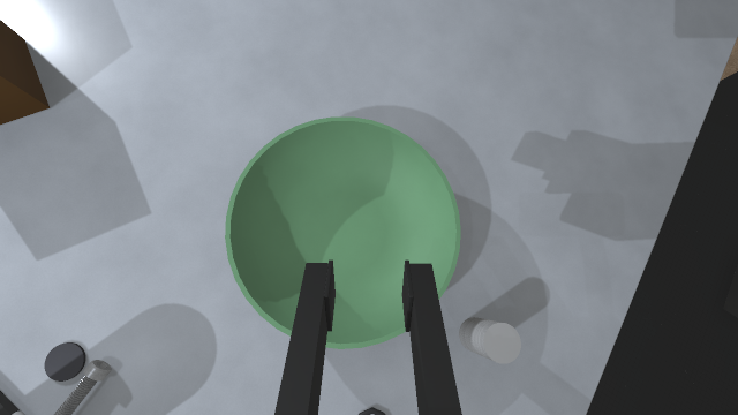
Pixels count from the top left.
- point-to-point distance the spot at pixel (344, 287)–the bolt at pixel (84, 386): 16.3 cm
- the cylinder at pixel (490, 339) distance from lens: 21.1 cm
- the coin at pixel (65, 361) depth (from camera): 21.8 cm
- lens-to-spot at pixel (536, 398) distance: 24.6 cm
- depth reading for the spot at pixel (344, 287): 24.5 cm
